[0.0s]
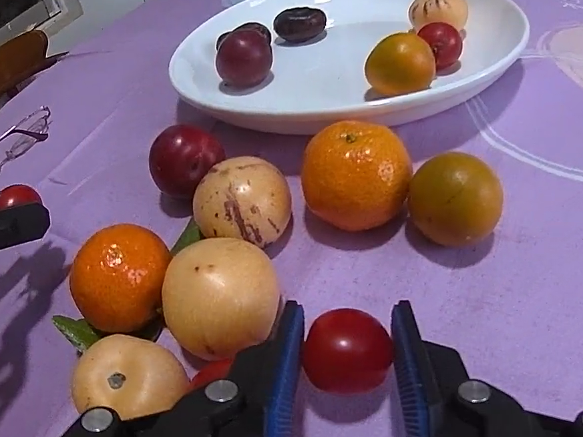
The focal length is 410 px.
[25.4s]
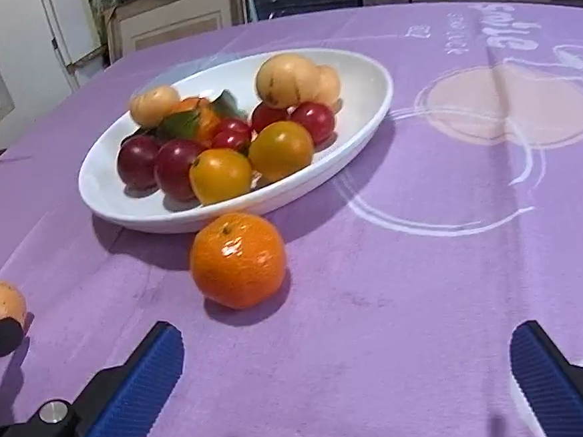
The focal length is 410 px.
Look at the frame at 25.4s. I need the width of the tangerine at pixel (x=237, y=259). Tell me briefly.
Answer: Around 48 mm across.
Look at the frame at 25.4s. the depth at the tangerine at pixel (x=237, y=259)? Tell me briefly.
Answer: It's about 180 mm away.
